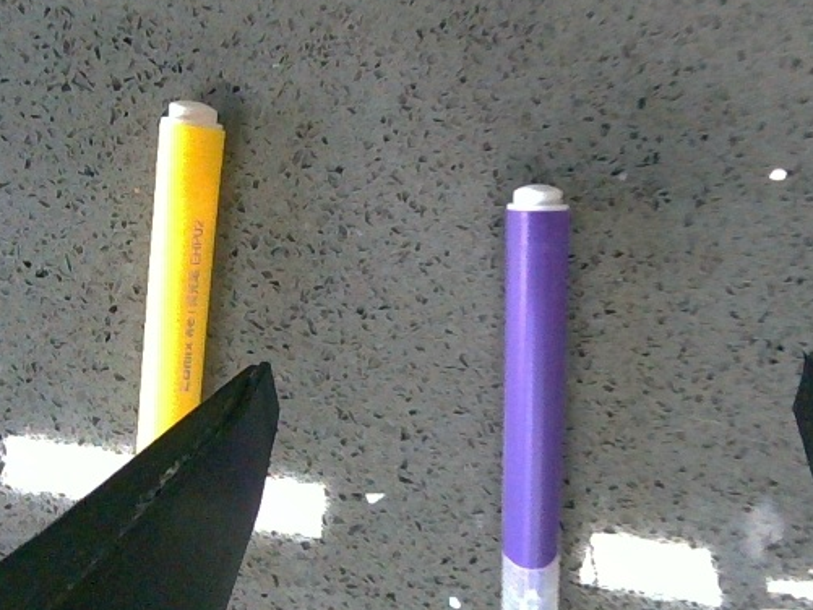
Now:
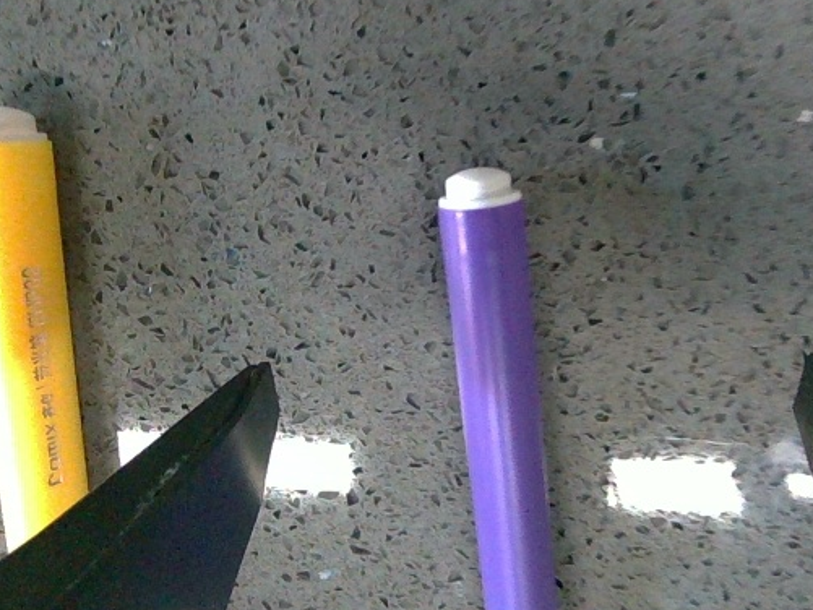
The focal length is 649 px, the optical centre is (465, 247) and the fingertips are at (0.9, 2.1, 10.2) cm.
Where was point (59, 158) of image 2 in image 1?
[226, 144]
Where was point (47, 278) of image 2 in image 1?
[205, 231]
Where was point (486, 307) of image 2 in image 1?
[535, 285]
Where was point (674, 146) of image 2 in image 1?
[680, 186]
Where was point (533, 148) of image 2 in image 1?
[577, 176]
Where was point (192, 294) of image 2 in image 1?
[306, 257]
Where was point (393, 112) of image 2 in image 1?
[478, 139]
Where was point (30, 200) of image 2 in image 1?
[203, 170]
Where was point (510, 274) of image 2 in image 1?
[555, 261]
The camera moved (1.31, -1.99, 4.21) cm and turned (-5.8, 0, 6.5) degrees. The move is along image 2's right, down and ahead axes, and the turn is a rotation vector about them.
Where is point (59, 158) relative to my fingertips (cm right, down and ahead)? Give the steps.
Same point in image 1: (226, 144)
Lens distortion: small
Without the rotation = (226, 144) rotated by (5.8, 0, -6.5) degrees = (207, 104)
Disparity in x = 207 - 59 = 148 px
Pixels from centre = 207 - 465 = -258 px
Depth = (focal length · move right - pixels from centre · move ahead) / disparity = (649 · 1.31 - (-258) · 4.21) / 148 = (850.19 - (-1086.18)) / 148 = 1936.37 / 148 = 13.1 cm
Right of the camera = (x - centre x) · depth / focal length = (59 - 465) · 13.1 / 649 = -8.2 cm
Down from the camera = (y - centre y) · depth / focal length = (158 - 247) · 13.1 / 649 = -1.8 cm
From the fingertips = (right, down, depth) - fingertips = (-8.2, -1.8, 13.1) - (0.9, 2.1, 10.2) = (-9.1, -3.9, 2.9) cm
Would closing now pinch that exact spot? no
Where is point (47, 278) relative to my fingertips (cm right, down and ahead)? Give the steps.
Same point in image 1: (205, 231)
Lens distortion: small
Without the rotation = (205, 231) rotated by (5.8, 0, -6.5) degrees = (200, 195)
Disparity in x = 200 - 47 = 153 px
Pixels from centre = 200 - 465 = -265 px
Depth = (focal length · move right - pixels from centre · move ahead) / disparity = (649 · 1.31 - (-265) · 4.21) / 153 = (850.19 - (-1115.65)) / 153 = 1965.84 / 153 = 12.8 cm
Right of the camera = (x - centre x) · depth / focal length = (47 - 465) · 12.8 / 649 = -8.2 cm
Down from the camera = (y - centre y) · depth / focal length = (278 - 247) · 12.8 / 649 = 0.6 cm
From the fingertips = (right, down, depth) - fingertips = (-8.2, 0.6, 12.8) - (0.9, 2.1, 10.2) = (-9.1, -1.5, 2.6) cm
Would closing now pinch that exact spot? no
